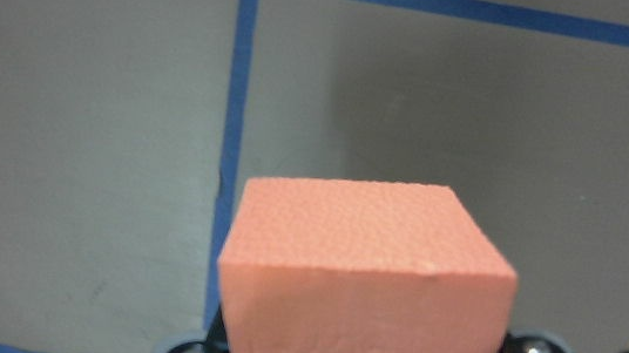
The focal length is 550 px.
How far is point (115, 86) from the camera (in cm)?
29.8
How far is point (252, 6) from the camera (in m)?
0.284
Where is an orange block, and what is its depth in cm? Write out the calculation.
Position in the image: (369, 296)
Edges: (223, 313), (508, 313)
Apparent size = 508 - 223 = 285 px
Actual size ≈ 5.5 cm
Depth = focal length * actual size / apparent size = 550 * 5.5 / 285 = 10.6 cm
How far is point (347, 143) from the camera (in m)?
0.295
